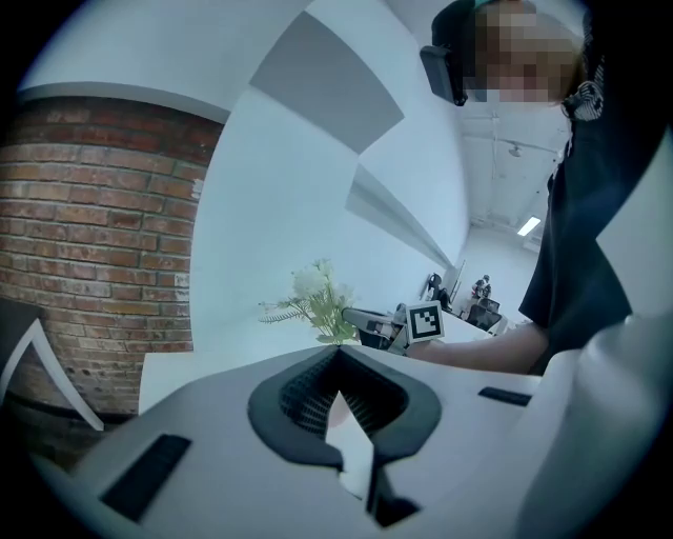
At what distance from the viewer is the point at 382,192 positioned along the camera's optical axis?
2.393ft

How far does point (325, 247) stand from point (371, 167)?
38.0 centimetres

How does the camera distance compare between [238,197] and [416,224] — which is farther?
[416,224]

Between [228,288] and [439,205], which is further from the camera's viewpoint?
[439,205]

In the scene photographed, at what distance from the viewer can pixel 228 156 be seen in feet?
0.849

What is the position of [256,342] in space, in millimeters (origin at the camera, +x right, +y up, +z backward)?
(-260, -237, -465)

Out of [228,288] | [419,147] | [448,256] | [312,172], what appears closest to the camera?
[228,288]

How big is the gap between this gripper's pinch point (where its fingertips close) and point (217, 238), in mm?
361

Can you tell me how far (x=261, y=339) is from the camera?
1.555 feet

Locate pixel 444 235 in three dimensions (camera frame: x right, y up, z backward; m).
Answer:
(1.341, 0.436, -1.722)

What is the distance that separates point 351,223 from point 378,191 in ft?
0.707

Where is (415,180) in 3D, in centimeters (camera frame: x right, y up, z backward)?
(48.9, 54.9, -83.5)

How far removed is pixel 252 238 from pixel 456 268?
4.745 m

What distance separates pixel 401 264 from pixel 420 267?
62.2 cm

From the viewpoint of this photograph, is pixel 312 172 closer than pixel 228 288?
No

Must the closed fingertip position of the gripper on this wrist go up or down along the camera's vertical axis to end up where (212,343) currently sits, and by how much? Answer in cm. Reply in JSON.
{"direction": "down", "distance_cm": 15.7}

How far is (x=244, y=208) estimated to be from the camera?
0.325 metres

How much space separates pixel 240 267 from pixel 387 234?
0.992 m

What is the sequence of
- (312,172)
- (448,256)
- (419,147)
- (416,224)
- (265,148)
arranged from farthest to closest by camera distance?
(448,256) > (416,224) > (419,147) > (312,172) > (265,148)

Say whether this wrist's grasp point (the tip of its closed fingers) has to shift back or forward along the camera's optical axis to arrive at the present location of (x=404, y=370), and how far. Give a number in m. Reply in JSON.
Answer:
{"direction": "back", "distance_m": 0.037}

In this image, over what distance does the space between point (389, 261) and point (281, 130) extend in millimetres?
1153

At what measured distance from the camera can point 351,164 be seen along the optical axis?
467mm

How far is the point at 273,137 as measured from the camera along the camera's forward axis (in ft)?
0.979

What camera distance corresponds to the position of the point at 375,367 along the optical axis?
0.077 m

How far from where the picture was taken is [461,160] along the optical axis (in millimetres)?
1511

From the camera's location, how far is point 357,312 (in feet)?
1.043

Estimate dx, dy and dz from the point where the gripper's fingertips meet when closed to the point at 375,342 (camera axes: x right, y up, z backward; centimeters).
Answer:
(7.2, -9.0, -18.6)
